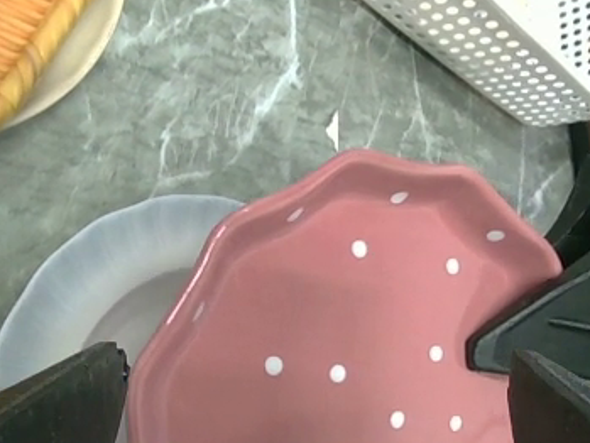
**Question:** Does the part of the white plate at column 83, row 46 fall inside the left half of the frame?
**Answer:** Yes.

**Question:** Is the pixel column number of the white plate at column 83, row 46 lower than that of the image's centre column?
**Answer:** Yes.

